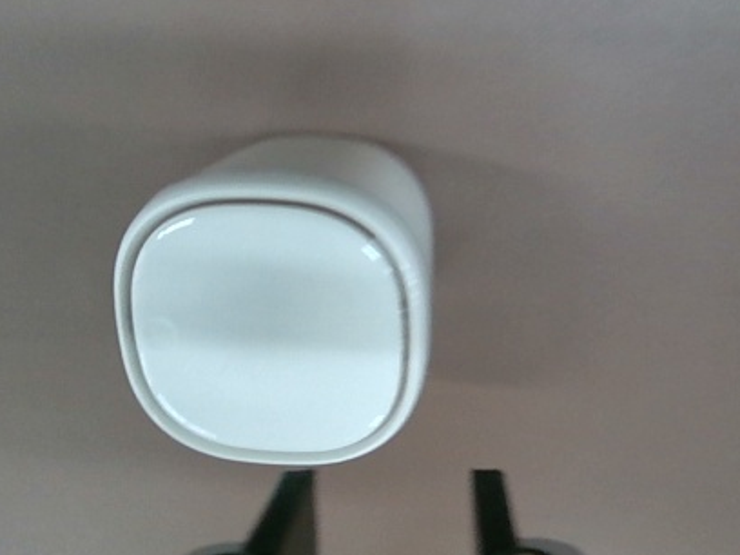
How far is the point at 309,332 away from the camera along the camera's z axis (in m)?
0.293

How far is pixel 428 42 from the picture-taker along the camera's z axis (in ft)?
1.229

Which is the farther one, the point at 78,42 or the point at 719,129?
the point at 78,42

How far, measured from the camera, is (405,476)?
484mm

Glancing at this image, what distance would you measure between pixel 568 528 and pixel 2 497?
0.405 m

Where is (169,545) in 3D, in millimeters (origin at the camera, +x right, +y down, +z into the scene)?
(-145, 195, 533)

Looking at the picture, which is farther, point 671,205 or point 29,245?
point 29,245

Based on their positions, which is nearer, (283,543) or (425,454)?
(283,543)

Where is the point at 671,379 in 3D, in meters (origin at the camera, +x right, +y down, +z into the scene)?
(0.193, 0.066, 0.430)

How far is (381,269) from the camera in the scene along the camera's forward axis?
0.913 feet

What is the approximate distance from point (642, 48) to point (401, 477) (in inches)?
12.42

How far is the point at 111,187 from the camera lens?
0.432 meters

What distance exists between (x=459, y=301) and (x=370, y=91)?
0.450 ft

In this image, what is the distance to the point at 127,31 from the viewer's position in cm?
39.5

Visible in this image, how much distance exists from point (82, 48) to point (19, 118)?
60mm

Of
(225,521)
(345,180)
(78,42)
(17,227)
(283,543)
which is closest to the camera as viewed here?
(283,543)

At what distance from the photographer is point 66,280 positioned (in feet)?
1.510

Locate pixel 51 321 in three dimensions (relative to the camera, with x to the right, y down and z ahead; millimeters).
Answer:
(-204, 28, 474)

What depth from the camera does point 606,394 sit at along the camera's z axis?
0.441m

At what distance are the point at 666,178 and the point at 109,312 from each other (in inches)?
13.90

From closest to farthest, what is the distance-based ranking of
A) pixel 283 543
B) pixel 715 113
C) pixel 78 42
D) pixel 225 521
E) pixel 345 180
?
pixel 283 543 → pixel 345 180 → pixel 715 113 → pixel 78 42 → pixel 225 521

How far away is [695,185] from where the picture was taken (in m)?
0.383

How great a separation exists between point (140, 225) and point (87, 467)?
0.293 meters
